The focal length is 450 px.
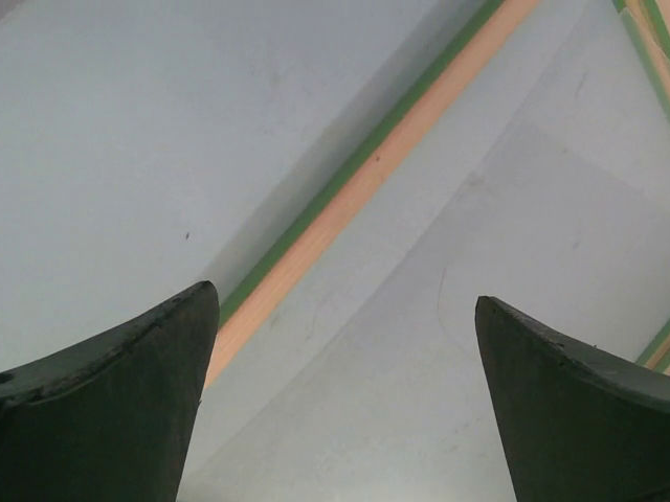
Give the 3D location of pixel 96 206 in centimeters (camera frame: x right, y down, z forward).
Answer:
(-10.4, -1.9, 19.9)

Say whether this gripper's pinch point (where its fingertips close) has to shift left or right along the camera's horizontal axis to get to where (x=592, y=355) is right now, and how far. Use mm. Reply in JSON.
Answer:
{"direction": "right", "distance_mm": 51}

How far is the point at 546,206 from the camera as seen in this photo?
289mm

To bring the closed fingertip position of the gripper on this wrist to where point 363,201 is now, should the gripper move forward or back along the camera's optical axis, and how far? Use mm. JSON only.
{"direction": "forward", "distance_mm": 70}

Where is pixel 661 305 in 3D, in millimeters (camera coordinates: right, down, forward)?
(271, 46, 362)

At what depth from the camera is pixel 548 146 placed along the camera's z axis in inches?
10.86

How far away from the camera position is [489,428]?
329 millimetres

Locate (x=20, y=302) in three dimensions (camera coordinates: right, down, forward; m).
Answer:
(-0.137, 0.023, 0.199)

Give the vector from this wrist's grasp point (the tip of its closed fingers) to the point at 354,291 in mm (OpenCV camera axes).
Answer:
(8, 5, 107)

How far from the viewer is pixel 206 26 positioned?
0.194m

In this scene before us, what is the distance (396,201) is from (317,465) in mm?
172

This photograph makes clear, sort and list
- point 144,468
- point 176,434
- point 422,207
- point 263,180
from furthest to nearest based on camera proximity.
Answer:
point 422,207
point 263,180
point 176,434
point 144,468

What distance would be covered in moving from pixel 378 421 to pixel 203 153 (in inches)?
7.73

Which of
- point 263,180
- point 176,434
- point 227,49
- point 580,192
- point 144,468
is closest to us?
point 144,468

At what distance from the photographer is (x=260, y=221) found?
0.226 m

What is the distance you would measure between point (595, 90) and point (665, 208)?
0.123 metres

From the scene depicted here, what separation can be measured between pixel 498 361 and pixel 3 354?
20.9 cm

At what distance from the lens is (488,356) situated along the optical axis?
5.28 inches

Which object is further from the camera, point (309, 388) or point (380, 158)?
point (309, 388)

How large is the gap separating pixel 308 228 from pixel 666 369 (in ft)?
1.095

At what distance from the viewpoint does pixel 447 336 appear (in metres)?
0.289

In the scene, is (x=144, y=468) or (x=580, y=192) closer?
(x=144, y=468)

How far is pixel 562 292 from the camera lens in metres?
0.316

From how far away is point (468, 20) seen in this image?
0.234m

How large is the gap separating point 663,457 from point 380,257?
0.647ft

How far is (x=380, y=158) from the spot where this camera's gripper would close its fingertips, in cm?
9.4
